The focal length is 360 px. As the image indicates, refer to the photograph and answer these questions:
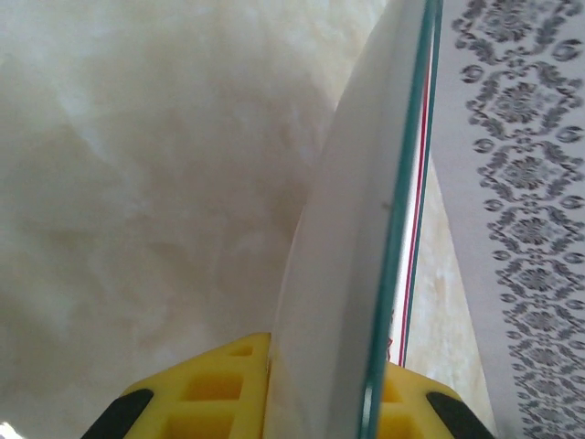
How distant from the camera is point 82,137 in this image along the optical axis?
10.7cm

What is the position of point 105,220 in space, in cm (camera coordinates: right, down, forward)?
(-5.7, -0.1, 11.2)

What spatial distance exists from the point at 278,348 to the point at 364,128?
0.05 metres

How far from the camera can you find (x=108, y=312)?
0.11m

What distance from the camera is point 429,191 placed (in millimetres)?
315

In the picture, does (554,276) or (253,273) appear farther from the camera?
(554,276)

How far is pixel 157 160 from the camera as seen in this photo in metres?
0.12

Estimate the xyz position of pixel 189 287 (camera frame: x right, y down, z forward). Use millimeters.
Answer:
(-36, 24, 135)

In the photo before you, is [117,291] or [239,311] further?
[239,311]

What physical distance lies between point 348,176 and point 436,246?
0.962 feet

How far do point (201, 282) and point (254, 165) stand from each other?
0.183ft

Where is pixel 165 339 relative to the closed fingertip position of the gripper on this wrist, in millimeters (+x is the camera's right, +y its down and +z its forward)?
(-44, 8, 34)

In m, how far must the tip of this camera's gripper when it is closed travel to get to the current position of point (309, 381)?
0.04

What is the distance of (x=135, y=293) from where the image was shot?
0.392 ft

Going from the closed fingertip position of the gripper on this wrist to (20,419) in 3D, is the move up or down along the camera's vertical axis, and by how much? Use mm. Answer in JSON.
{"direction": "down", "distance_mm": 19}

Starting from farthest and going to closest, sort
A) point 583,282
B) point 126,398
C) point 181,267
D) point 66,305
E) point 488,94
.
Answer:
point 583,282, point 488,94, point 181,267, point 66,305, point 126,398

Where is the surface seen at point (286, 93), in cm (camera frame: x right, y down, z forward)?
(0.0, -6.3, 17.5)

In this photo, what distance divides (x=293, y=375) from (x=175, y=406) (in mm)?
20

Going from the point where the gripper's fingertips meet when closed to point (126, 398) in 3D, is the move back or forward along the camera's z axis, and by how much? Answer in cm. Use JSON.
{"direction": "back", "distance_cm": 3.2}

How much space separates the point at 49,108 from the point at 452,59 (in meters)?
0.27

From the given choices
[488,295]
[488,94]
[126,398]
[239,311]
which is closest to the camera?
[126,398]

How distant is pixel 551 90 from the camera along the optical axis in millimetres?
245

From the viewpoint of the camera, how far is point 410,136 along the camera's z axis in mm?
57

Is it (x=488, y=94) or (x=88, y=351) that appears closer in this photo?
(x=88, y=351)

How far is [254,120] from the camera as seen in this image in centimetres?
15.9

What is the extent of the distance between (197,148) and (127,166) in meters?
0.03

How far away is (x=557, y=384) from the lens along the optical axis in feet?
1.36
